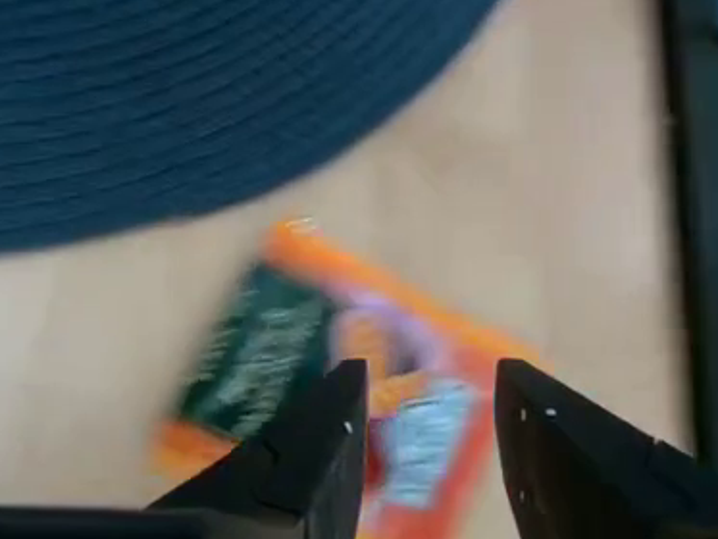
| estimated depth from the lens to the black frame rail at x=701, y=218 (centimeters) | 19 |
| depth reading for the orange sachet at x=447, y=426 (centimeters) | 16 |
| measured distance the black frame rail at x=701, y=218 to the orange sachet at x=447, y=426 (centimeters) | 10 |
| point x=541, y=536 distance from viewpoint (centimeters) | 8 |
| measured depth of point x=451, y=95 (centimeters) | 18 |
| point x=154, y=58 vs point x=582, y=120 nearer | point x=154, y=58 |
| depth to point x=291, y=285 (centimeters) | 16 |
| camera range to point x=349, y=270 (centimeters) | 16 |
